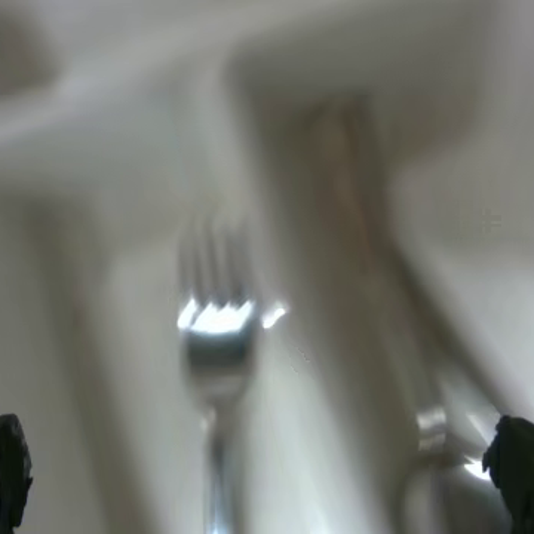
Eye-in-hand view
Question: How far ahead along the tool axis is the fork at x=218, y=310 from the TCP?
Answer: around 9.0 cm

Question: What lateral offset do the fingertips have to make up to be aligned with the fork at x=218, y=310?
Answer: left 1.6 cm

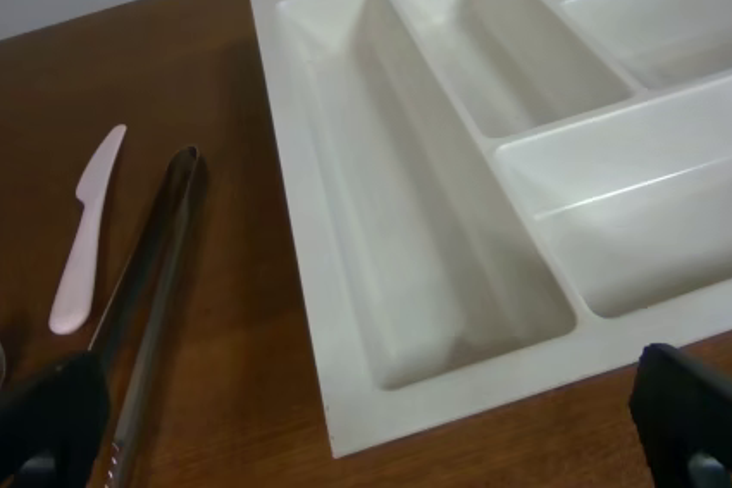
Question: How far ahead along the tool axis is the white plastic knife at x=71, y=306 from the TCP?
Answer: around 16.2 cm

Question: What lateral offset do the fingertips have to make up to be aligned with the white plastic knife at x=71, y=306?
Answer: left 15.9 cm

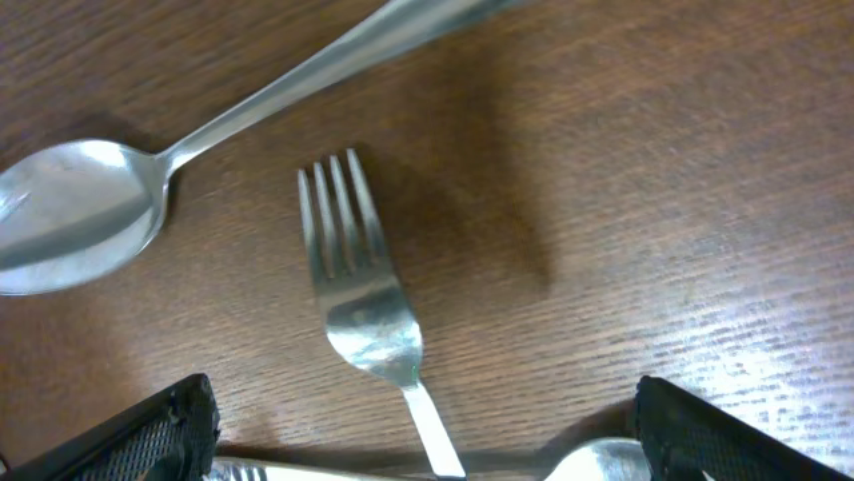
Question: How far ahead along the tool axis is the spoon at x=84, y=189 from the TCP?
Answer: around 5.2 cm

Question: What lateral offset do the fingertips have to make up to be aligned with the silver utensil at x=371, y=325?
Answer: left 1.4 cm

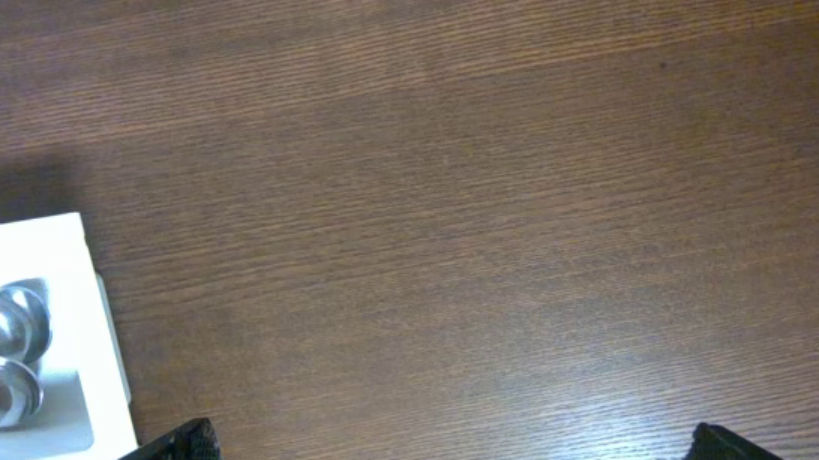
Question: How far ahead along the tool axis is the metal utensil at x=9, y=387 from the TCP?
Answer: around 12.7 cm

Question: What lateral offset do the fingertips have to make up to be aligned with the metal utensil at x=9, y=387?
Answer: left 22.9 cm

